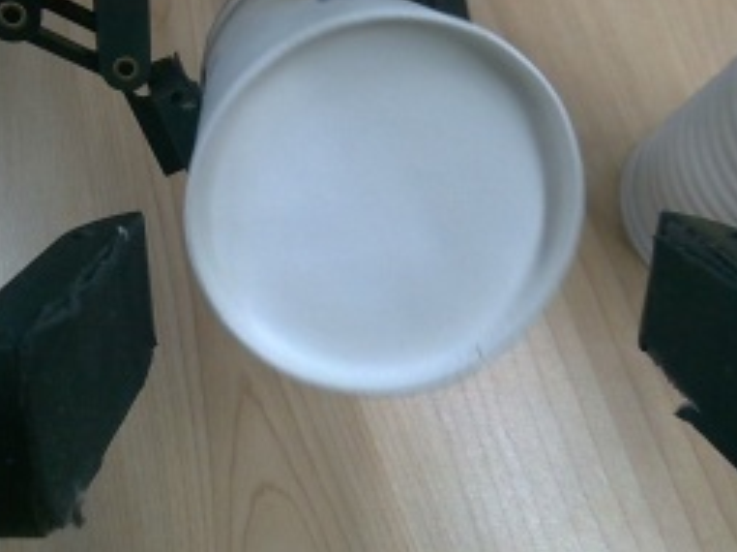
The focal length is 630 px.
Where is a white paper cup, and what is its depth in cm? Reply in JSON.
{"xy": [381, 201], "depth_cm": 9.8}
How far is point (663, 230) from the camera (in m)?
0.09
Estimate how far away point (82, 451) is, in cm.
7.4
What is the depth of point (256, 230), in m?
0.10
